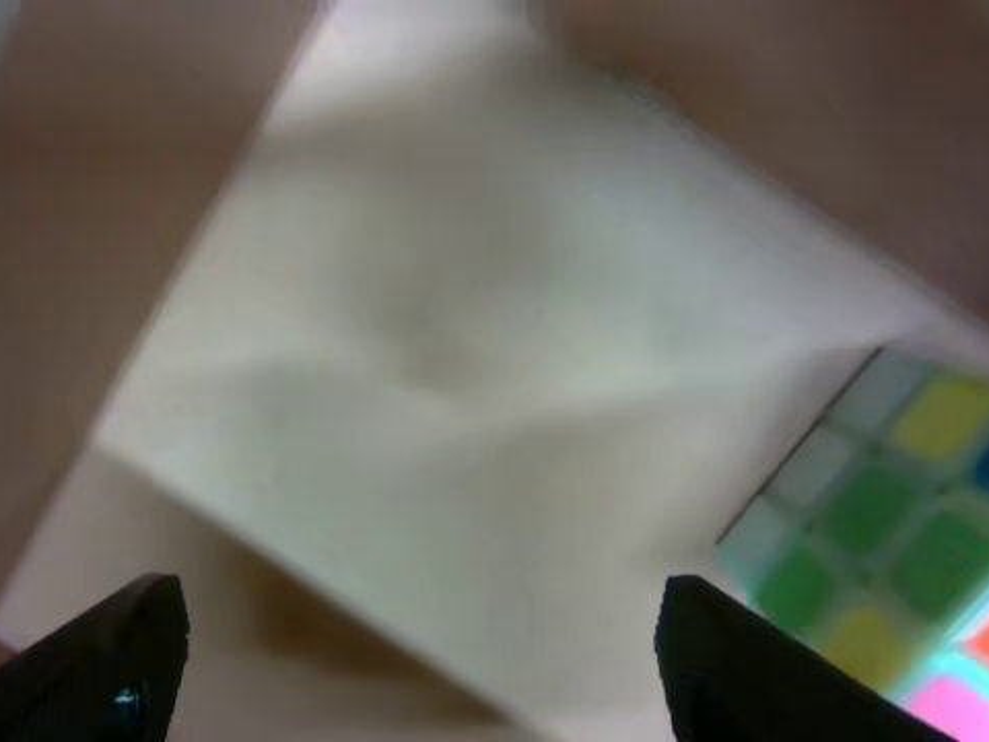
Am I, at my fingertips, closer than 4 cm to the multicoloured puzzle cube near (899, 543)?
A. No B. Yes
A. No

